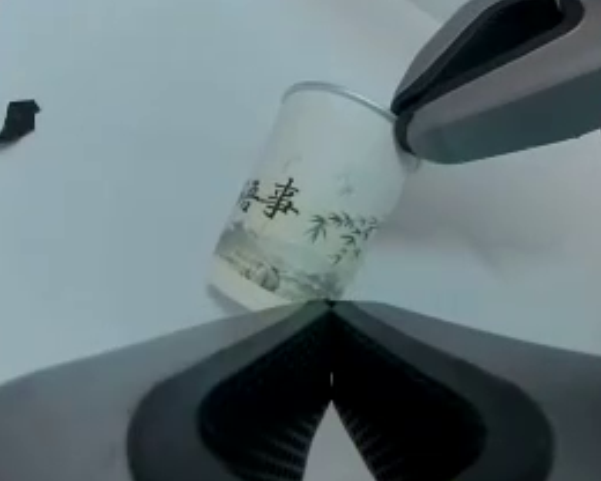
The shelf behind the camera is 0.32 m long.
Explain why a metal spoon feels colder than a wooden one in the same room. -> Metal conducts heat away from your hand faster than wood does.
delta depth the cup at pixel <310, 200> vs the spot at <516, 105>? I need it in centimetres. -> 3
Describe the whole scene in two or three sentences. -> A pale paper cup decorated with dark Chinese characters, bamboo leaves and a misty landscape sits on a plain white surface. A gripper's dark fingers fill the bottom of the view, and another grey and black gripper finger reaches in from the upper right to the cup's rim. A small black object is at the left edge.
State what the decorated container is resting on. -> A plain white surface.
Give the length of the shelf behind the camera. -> 0.32 m
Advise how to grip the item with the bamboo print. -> Gently, so it isn't crushed.
